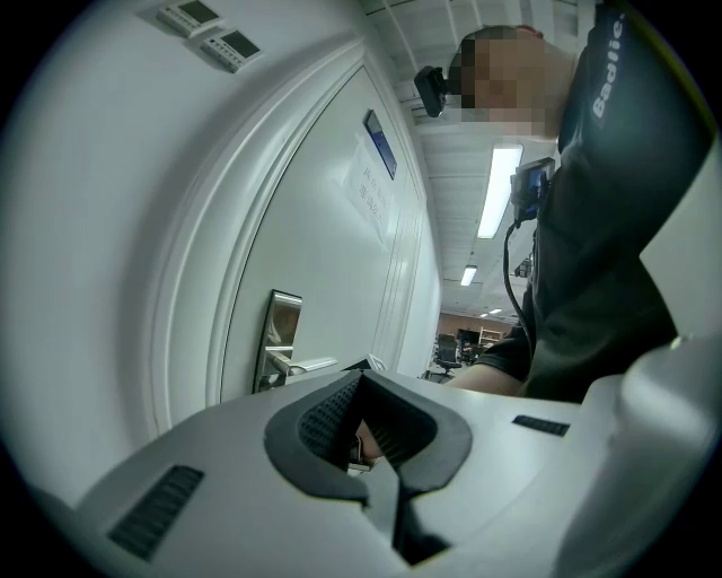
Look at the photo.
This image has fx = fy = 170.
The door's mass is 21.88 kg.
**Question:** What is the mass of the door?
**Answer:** 21.88 kg

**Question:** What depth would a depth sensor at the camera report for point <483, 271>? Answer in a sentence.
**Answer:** It's roughly 3.07 m from the lens.

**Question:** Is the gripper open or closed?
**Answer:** Partly open.

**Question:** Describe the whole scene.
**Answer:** A white gripper with black textured finger pads is in front of a closed pale door with a metal handle, a dark sign and a sheet of paper on it. On the right stands a person in a black shirt with a device strapped to the head and another at the chest, their face pixelated. Long ceiling lights and an office area with a chair are visible behind them.

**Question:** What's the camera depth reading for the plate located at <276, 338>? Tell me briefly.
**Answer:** Depth: 0.29 m.

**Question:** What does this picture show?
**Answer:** A fisheye view over a white and black gripper near a pale door, with a person in black clothing standing to the right.

